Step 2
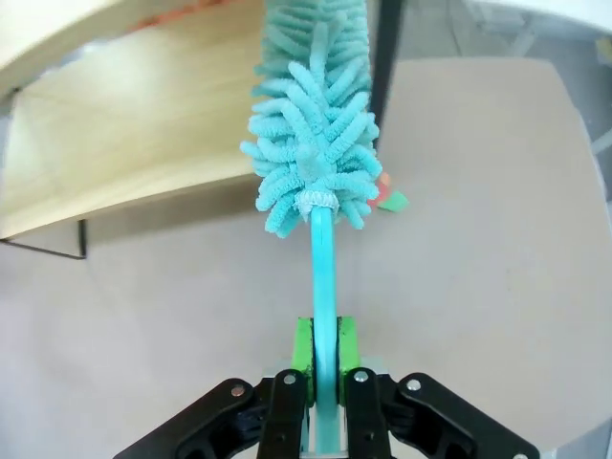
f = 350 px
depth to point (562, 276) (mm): 379
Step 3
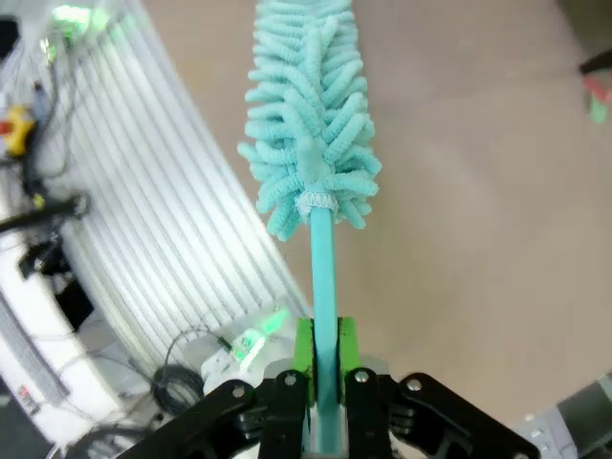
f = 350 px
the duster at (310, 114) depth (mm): 137
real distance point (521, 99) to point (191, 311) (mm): 593
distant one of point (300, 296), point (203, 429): point (300, 296)
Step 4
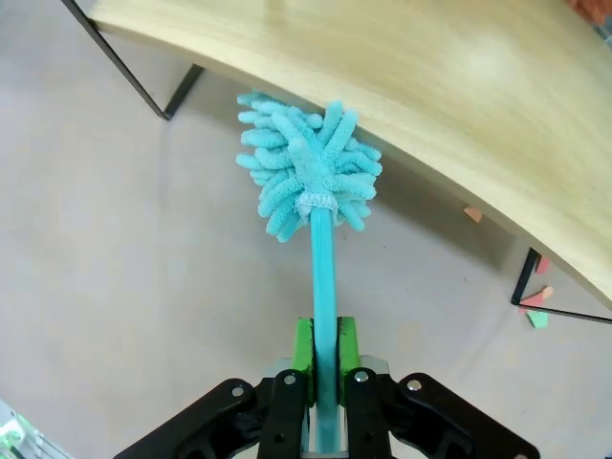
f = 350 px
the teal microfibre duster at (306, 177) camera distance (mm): 138
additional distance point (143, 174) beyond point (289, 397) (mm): 203
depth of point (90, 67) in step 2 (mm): 300
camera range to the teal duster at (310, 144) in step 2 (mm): 133
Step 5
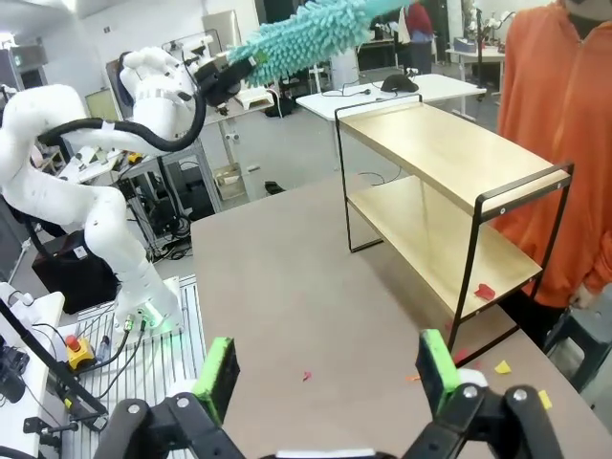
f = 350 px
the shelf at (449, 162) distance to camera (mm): 448
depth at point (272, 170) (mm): 3226
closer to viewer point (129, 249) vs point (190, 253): point (129, 249)
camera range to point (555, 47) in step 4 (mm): 158
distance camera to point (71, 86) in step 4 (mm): 296
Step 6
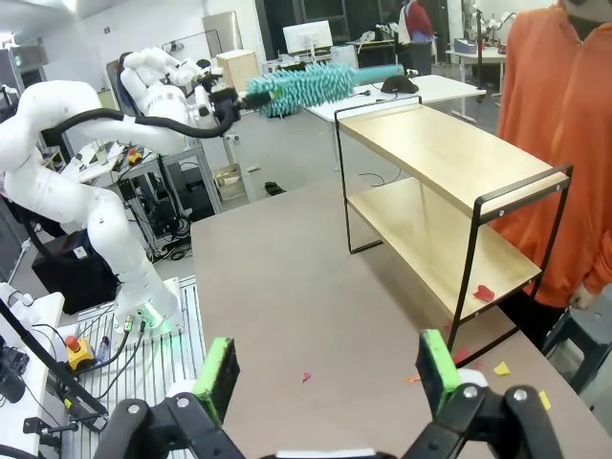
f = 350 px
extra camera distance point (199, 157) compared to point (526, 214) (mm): 1521
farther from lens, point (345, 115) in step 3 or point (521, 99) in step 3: point (521, 99) in step 3
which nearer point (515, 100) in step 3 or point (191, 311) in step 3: point (515, 100) in step 3
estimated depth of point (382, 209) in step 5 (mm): 697
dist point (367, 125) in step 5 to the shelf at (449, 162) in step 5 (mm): 202
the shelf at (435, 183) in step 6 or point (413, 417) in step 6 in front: shelf at (435, 183) in step 6
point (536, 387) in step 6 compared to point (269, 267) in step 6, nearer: point (536, 387) in step 6
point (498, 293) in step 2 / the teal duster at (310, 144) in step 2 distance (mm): 366
